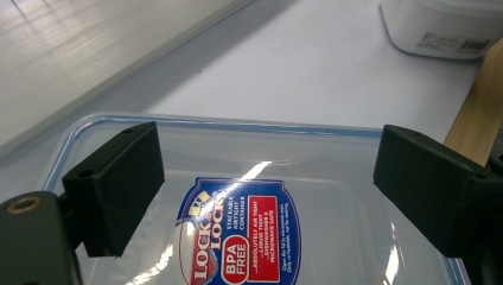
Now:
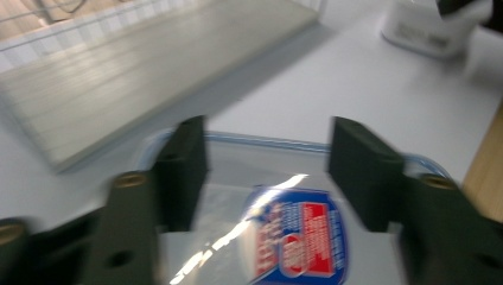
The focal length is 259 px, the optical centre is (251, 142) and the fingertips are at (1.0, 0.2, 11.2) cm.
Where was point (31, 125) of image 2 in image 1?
out of view
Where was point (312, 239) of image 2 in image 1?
[259, 239]
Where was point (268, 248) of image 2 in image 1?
[208, 253]
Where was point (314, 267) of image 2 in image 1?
[261, 272]
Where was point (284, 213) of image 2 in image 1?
[228, 209]
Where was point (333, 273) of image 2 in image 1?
[282, 278]
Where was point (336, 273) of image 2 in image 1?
[285, 278]
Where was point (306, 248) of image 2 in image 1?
[252, 251]
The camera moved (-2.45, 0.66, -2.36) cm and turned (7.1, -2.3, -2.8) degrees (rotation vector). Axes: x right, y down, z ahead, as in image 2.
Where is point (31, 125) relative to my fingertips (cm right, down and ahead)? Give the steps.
Match in image 1: out of view, so can't triangulate
Depth: about 23.1 cm
Right of the camera: about -19.9 cm
Down from the camera: about -1.6 cm
Offset = (right, down, depth) - fingertips = (-19.9, -1.6, 23.1) - (1.0, 0.2, 11.2) = (-20.9, -1.8, 11.9) cm
Between the fingers? no
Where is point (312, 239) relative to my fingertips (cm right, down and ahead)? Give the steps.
Match in image 1: (259, 239)
Lens distortion: small
Without the rotation = (259, 239) rotated by (-7.1, 2.3, 2.8) degrees = (264, 278)
Shift in x = 264 - 312 = -48 px
Pixels from centre = 264 - 251 = 13 px
Depth = (focal length * move right - pixels from centre * move ahead) / shift = (259 * (-2.45) - 13 * (-2.36)) / (-48) = (-634.55 - (-30.68)) / (-48) = -603.87 / (-48) = 12.6 cm
Right of the camera = (x - centre x) * depth / focal length = (312 - 251) * 12.6 / 259 = 3.0 cm
Down from the camera = (y - centre y) * depth / focal length = (239 - 142) * 12.6 / 259 = 4.7 cm
Offset = (right, down, depth) - fingertips = (3.0, 4.7, 12.6) - (1.0, 0.2, 11.2) = (2.0, 4.5, 1.4) cm
Between the fingers? no
